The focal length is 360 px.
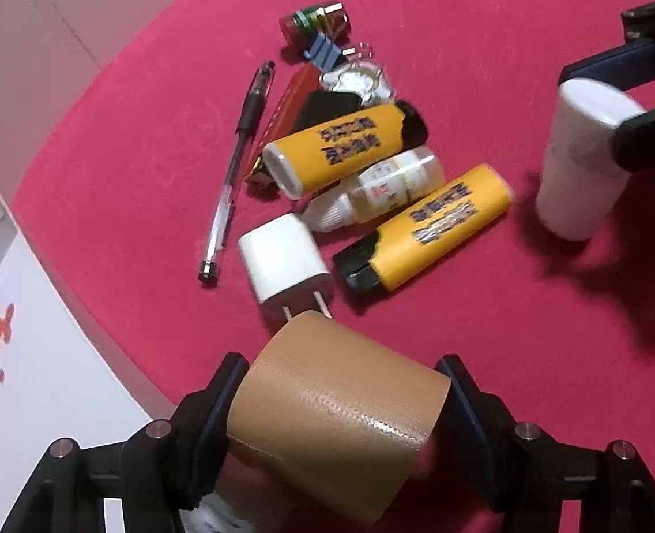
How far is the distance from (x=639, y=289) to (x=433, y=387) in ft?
0.345

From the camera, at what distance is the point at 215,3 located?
277mm

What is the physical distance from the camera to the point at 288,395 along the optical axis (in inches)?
3.20

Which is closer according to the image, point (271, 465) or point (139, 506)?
point (139, 506)

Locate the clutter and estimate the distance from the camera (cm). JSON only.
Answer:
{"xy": [374, 170], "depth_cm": 12.8}

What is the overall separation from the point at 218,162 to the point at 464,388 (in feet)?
0.505

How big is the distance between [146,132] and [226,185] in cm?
10.0

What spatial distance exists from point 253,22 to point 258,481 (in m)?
0.304

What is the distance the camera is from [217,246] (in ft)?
0.487

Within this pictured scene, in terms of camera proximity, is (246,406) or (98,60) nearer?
(246,406)

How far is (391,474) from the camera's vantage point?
7.1 cm

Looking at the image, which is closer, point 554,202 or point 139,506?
point 139,506

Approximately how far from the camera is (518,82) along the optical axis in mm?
155

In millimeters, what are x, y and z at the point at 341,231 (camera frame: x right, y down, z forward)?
(6, -14, 142)

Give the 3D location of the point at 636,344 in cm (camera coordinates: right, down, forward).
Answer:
(12.0, 3.0, 9.7)

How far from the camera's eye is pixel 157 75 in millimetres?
235

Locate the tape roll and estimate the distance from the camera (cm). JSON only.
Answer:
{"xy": [333, 418], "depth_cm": 7.8}

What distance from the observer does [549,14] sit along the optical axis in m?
0.178

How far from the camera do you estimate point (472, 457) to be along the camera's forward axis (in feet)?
0.244
